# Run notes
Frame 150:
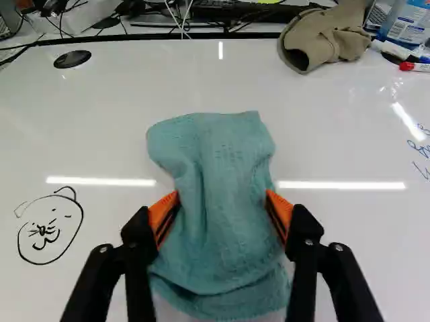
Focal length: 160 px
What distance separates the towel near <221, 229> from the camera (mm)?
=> Around 141 mm.
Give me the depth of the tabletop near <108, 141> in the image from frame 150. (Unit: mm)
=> I'd say 246 mm.
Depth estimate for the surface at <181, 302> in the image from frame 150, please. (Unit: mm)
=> The depth is 133 mm.
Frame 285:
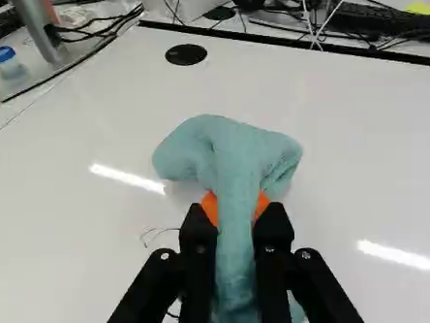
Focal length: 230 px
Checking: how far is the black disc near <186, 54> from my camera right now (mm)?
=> About 493 mm.
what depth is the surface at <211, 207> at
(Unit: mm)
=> Its depth is about 152 mm.
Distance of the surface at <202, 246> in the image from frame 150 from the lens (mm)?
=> Approximately 143 mm.
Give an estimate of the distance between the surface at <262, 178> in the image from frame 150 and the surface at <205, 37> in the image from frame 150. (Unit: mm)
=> I'd say 476 mm.
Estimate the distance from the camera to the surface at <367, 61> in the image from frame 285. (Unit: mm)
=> Roughly 450 mm.
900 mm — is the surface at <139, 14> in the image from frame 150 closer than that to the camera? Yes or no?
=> yes
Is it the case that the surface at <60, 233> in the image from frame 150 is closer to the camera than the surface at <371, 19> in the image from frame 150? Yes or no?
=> yes
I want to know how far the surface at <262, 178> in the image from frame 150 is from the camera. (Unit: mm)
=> I'd estimate 178 mm.
